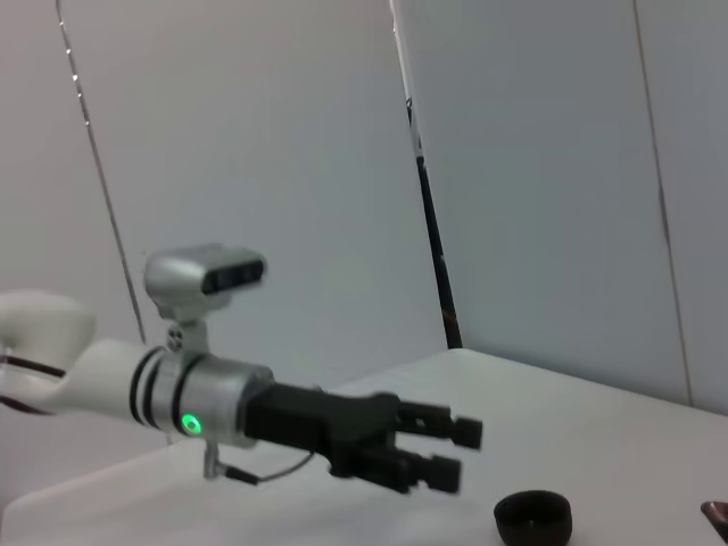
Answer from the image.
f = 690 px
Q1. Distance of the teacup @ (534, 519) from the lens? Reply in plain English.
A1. Somewhere near 18.8 inches.

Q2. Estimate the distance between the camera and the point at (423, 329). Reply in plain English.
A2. Roughly 38.3 inches from the viewpoint.

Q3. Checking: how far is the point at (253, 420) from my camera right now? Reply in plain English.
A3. Depth: 17.5 inches.

